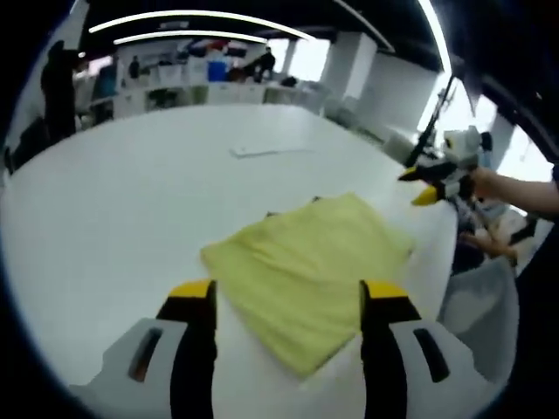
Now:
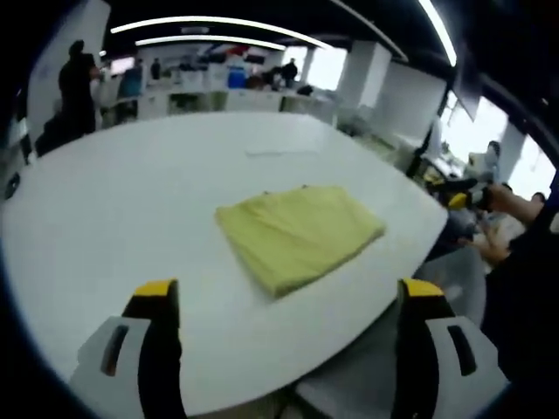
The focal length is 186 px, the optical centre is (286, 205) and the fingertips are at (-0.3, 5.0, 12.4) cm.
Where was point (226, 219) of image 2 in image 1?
[217, 263]
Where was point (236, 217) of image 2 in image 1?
[231, 258]
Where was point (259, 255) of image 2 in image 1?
[274, 320]
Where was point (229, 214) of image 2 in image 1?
[220, 254]
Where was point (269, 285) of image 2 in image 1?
[294, 364]
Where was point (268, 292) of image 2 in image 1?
[294, 372]
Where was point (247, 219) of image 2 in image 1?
[247, 259]
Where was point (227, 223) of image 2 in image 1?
[219, 269]
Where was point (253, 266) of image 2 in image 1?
[267, 337]
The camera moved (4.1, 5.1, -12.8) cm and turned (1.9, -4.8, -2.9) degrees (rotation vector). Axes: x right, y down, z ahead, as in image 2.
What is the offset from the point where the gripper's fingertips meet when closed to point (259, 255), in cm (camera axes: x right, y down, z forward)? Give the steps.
In image 1: (274, 320)
Lens distortion: too large to triangulate
Depth by eye ≈ 30.7 cm
Right of the camera ≈ -4.5 cm
Down from the camera ≈ 8.5 cm
From the fingertips = (right, down, depth) - fingertips = (-4.5, 8.5, 30.7) - (-0.3, 5.0, 12.4) = (-4.2, 3.5, 18.3) cm
If I closed now, would that point be between the fingertips? no
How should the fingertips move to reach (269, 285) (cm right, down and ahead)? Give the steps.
In image 1: (294, 364)
Lens distortion: too large to triangulate
Depth by eye ≈ 27.0 cm
Right of the camera ≈ -2.7 cm
Down from the camera ≈ 12.5 cm
From the fingertips = (right, down, depth) - fingertips = (-2.7, 12.5, 27.0) - (-0.3, 5.0, 12.4) = (-2.4, 7.5, 14.6) cm
If I closed now, would that point be between the fingertips? no
